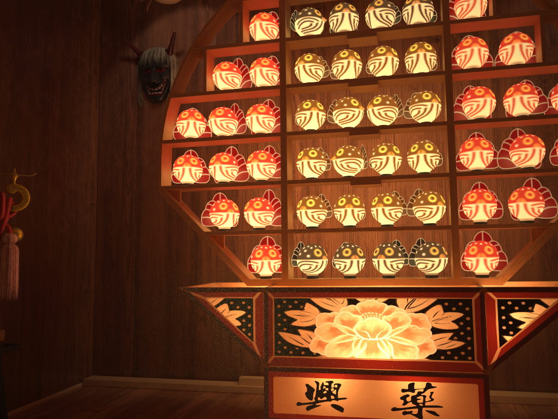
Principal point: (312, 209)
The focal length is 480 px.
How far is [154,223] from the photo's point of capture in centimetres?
295

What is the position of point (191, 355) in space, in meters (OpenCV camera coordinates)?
(-0.71, 0.86, 2.84)

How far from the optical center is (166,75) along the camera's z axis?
297 centimetres

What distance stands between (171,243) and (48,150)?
0.84 meters

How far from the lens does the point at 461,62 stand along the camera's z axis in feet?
6.82

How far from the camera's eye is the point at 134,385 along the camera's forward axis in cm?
277

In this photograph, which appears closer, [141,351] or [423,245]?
[423,245]

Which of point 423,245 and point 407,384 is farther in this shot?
point 423,245

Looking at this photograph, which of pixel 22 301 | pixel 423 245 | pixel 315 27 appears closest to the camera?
pixel 423 245

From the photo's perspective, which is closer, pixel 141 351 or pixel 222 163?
pixel 222 163

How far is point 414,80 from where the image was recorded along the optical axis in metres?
2.12

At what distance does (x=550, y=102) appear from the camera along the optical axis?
6.88 feet

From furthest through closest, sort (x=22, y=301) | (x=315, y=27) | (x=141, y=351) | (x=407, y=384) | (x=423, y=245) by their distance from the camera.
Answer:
(x=141, y=351)
(x=22, y=301)
(x=315, y=27)
(x=423, y=245)
(x=407, y=384)

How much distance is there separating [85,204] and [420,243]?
2.04 m

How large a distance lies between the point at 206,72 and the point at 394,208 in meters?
1.09

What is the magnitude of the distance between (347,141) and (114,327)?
1.81m

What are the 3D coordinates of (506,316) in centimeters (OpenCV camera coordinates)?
(73, 40, 181)

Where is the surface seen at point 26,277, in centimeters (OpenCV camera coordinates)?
(-147, 35, 247)

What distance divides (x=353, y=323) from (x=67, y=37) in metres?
2.35

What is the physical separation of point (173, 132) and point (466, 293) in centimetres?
156

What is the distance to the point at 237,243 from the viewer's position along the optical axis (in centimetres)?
284

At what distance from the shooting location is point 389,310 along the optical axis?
1.90 metres

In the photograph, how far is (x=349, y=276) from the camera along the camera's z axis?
2.10m
